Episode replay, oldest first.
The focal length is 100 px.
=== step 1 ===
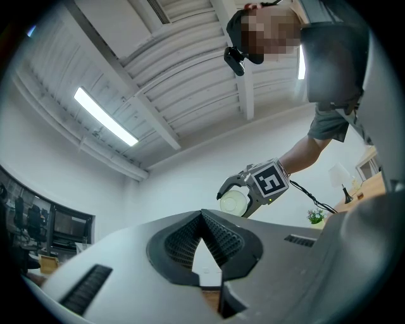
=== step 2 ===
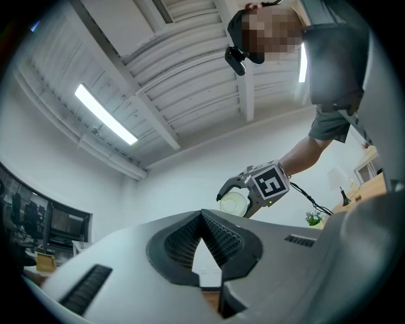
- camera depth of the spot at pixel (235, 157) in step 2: 1.46 m
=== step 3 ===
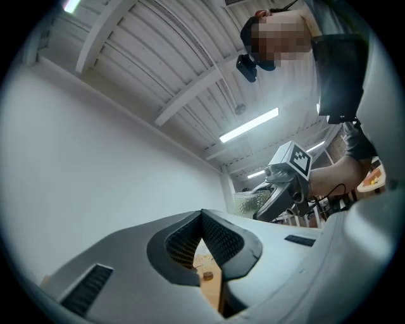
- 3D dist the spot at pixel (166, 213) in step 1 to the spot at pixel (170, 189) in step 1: 0.43 m
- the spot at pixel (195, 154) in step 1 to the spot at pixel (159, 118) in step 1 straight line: 0.89 m
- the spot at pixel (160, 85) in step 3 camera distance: 1.05 m
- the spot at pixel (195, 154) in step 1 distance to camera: 1.79 m
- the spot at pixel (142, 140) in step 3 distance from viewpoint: 1.15 m
